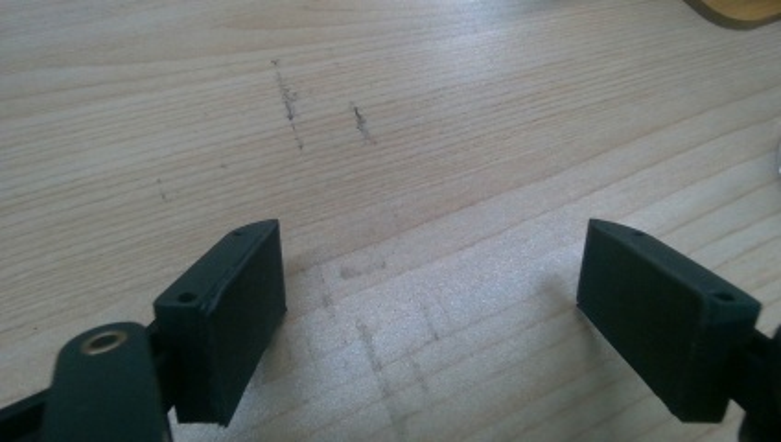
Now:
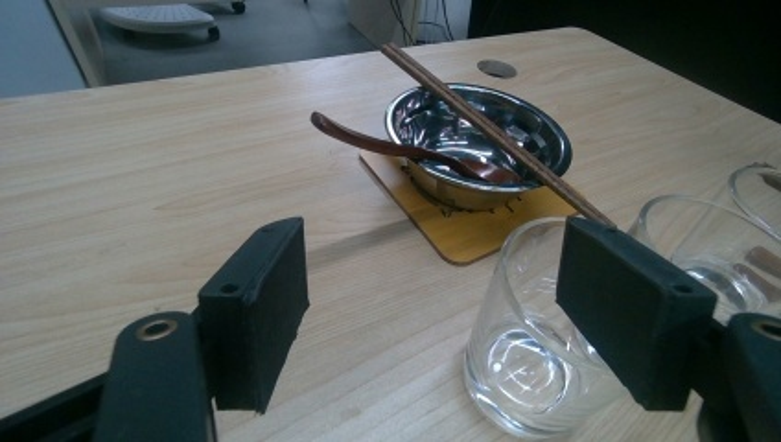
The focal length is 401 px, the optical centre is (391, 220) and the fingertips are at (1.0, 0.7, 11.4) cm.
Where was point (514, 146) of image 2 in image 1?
out of view
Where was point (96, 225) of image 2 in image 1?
out of view
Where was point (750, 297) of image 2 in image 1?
out of view
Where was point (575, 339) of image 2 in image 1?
out of view
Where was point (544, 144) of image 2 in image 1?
out of view
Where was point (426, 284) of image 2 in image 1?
[686, 52]
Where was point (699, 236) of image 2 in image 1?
out of view
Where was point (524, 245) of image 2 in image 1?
out of view
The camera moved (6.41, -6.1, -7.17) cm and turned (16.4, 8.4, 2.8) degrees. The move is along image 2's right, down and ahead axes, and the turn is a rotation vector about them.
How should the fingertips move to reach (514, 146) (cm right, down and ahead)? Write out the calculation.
Match in image 1: out of view, so can't triangulate
Depth by eye: about 26.6 cm
Right of the camera = (x - centre x) * depth / focal length = (514 - 391) * 26.6 / 401 = 8.2 cm
Down from the camera = (y - centre y) * depth / focal length = (146 - 220) * 26.6 / 401 = -4.9 cm
Offset = (right, down, depth) - fingertips = (8.2, -4.9, 26.6) - (1.0, 0.7, 11.4) = (7.2, -5.6, 15.2) cm
Is that point where the fingertips would close? no
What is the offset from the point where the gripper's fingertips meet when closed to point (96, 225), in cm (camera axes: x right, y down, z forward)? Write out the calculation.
Match in image 1: out of view, so can't triangulate
Depth by eye: about 25.2 cm
Right of the camera: about -18.8 cm
Down from the camera: about 0.3 cm
Offset = (right, down, depth) - fingertips = (-18.8, 0.3, 25.2) - (1.0, 0.7, 11.4) = (-19.8, -0.4, 13.8) cm
Is that point where the fingertips would close? no
